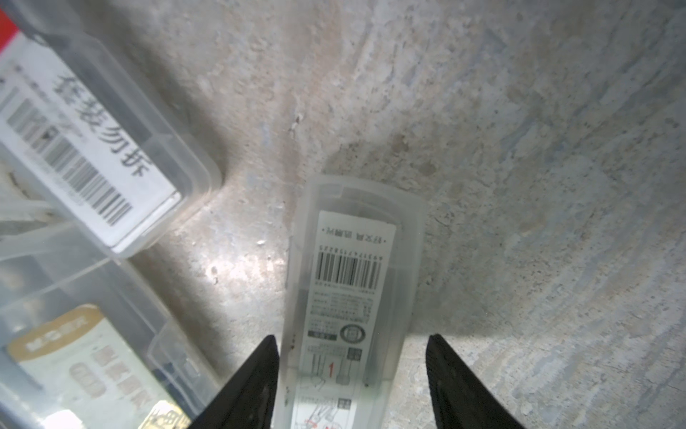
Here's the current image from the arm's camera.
From the camera's point of view, is the desk seen at [519, 148] more than 200 millimetres away? (yes/no)
=> no
What is the depth value of the point at [447, 232]? Answer in mm. Tell me briefly.
=> About 99 millimetres.
How far off is the point at [617, 25] from whoever took this picture? Answer in mm. Tell me briefly.
=> Around 81 millimetres.
Find the distance between the point at [80, 16] and the camera. Answer in mm. Answer in a sentence.
=> It's about 75 millimetres away.
Does the camera see the point at [190, 109] from a shorter distance than the point at [515, 299]? (yes/no)
=> yes
Measure the point at [423, 181] to the desk seen at [519, 148], straight line. Answer in mm. Tell me briefly.
=> Around 37 millimetres, point to point.
